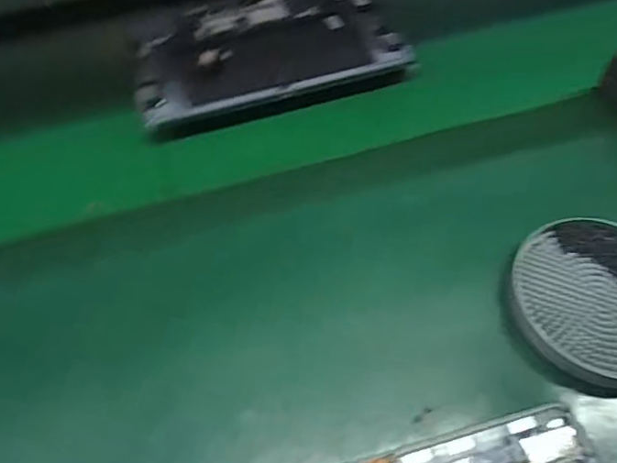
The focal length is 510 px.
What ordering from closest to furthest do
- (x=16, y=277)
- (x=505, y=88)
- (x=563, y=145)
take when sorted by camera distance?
(x=16, y=277) → (x=563, y=145) → (x=505, y=88)

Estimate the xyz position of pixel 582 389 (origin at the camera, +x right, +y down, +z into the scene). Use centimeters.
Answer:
(17.0, 9.8, 32.7)

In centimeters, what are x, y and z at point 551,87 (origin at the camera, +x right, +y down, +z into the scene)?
(21.4, -12.7, 45.9)

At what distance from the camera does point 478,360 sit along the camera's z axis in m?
0.35

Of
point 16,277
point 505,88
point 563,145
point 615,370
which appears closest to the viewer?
point 615,370

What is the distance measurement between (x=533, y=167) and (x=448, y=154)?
63mm

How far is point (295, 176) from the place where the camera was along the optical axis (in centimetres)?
39.6

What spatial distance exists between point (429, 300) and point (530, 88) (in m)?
0.23

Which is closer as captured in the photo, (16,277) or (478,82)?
(16,277)

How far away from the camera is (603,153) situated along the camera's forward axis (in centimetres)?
39.5

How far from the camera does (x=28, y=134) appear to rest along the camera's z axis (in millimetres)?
544

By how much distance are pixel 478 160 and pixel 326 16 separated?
0.23 meters

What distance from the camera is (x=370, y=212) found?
15.51 inches

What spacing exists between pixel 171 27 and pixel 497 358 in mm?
423

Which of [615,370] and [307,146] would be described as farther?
[307,146]

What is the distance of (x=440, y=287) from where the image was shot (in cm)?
37.5

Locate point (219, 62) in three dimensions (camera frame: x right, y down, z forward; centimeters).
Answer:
(-8.5, -16.1, 48.0)

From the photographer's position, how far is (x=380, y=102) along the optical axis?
475mm

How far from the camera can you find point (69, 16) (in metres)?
0.53

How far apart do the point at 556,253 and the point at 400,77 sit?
0.21 meters

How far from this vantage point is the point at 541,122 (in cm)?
43.7

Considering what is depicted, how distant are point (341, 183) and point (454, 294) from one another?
0.12m

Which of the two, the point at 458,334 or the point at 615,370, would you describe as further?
the point at 458,334
